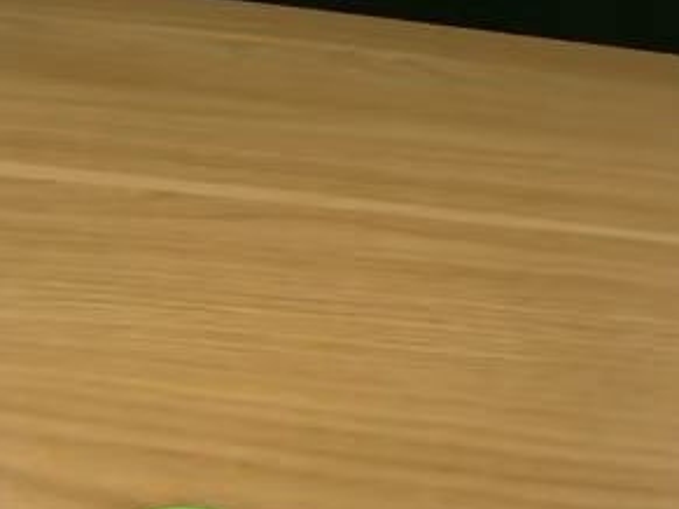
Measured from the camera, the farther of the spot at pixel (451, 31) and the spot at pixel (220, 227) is the spot at pixel (451, 31).
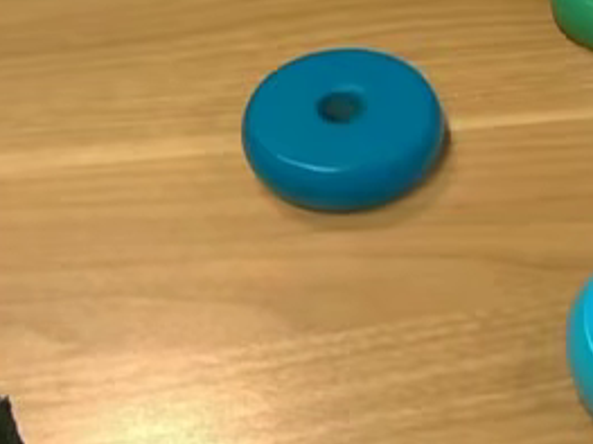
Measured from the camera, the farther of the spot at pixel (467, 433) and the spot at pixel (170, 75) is the spot at pixel (170, 75).
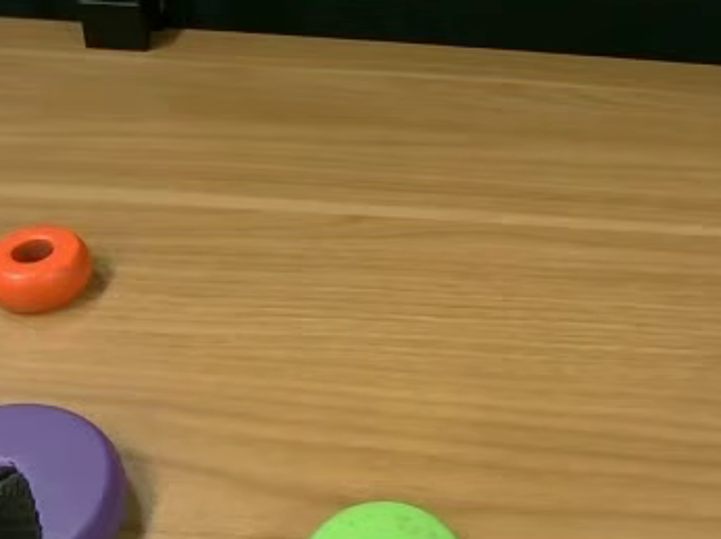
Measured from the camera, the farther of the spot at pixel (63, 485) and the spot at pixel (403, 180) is the spot at pixel (403, 180).
